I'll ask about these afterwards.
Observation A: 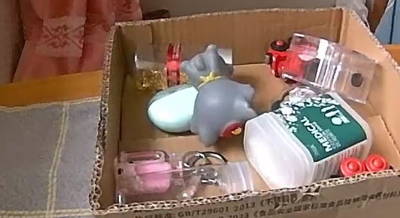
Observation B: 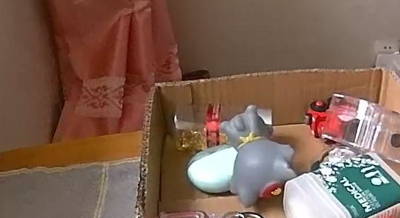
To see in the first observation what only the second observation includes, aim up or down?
Up

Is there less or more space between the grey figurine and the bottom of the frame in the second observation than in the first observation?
Less

